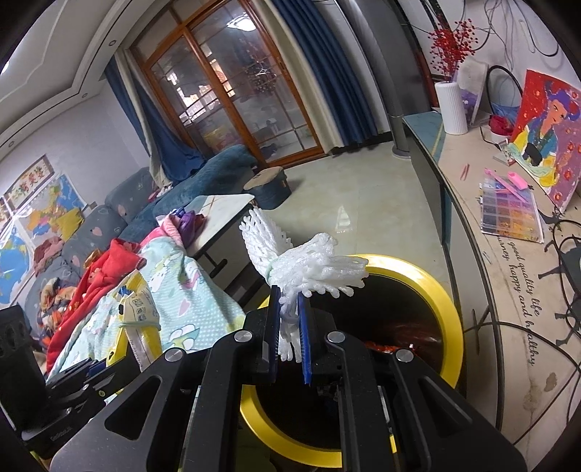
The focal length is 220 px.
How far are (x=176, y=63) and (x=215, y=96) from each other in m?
0.768

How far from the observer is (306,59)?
1.339 m

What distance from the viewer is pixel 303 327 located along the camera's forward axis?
0.085m

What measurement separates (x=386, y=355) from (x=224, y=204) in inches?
41.10

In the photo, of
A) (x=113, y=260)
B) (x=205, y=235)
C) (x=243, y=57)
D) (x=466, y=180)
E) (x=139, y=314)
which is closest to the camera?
(x=139, y=314)

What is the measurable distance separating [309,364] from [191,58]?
293.4 centimetres

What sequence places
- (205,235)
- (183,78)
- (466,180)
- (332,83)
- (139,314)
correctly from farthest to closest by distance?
(183,78), (332,83), (205,235), (466,180), (139,314)

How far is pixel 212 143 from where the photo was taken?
254.1cm

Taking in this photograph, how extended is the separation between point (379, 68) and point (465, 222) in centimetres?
137.3

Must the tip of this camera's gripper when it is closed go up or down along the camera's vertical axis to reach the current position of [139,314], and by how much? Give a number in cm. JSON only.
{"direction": "down", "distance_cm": 2.0}

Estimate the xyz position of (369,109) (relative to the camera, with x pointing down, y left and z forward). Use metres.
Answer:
(-1.090, -0.684, 1.566)

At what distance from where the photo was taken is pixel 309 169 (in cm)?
202.2

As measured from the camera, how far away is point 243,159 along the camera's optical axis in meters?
2.222

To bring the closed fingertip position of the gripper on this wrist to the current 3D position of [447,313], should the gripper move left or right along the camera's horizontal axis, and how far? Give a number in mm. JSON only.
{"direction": "right", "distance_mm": 163}

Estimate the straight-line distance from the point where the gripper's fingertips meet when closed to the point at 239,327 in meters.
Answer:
0.154

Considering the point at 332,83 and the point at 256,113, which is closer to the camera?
the point at 332,83

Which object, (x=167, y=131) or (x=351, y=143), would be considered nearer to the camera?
(x=351, y=143)

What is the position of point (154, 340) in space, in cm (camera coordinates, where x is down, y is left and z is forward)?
(7.7, 10.2, 13.4)

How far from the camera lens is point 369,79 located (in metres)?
1.417

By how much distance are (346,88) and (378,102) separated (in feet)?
1.031

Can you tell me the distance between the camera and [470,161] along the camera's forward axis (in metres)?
0.435

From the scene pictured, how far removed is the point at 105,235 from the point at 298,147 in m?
2.530

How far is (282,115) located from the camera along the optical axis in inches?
83.08

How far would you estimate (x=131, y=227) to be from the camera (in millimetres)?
2097

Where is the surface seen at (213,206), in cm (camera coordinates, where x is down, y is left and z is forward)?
(-16.4, 38.4, 108.4)

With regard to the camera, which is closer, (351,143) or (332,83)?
(332,83)

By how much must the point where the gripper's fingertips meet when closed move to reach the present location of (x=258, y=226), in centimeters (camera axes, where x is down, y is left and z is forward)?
(-4.7, 2.6, 5.8)
